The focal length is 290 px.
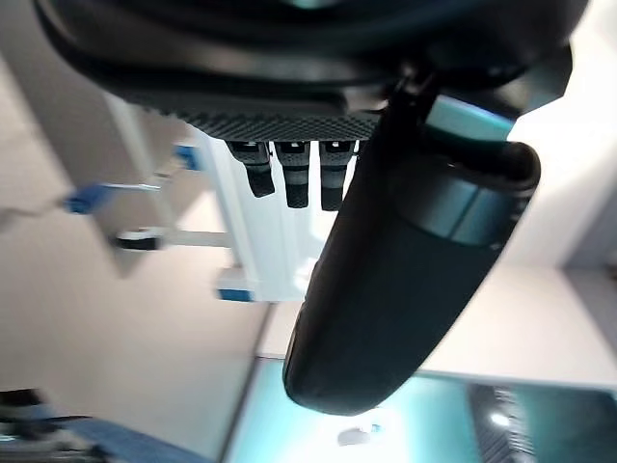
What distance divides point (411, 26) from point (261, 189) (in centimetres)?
16.4

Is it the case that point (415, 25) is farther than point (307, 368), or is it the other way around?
point (307, 368)

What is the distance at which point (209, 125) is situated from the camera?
0.07 meters

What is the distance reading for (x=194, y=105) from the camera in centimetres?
5.6

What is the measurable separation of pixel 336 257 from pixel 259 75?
36 millimetres

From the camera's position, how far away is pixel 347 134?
0.08 m

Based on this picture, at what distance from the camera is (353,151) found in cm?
12.6

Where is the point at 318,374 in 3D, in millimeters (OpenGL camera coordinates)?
(-1, -30, -67)

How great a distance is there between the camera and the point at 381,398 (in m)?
0.07

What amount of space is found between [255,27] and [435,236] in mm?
41

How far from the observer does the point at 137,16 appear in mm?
41

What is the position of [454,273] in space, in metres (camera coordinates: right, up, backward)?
(0.022, -0.005, -0.048)

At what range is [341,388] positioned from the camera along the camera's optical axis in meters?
0.07

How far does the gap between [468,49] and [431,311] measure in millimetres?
41

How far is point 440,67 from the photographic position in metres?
0.05

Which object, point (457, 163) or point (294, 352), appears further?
point (294, 352)

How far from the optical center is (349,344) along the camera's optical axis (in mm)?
60

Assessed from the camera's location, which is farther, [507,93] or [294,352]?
[294,352]

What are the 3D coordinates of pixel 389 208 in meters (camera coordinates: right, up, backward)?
(0.011, 0.006, -0.050)

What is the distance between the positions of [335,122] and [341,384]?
0.203ft

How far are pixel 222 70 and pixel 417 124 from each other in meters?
0.03
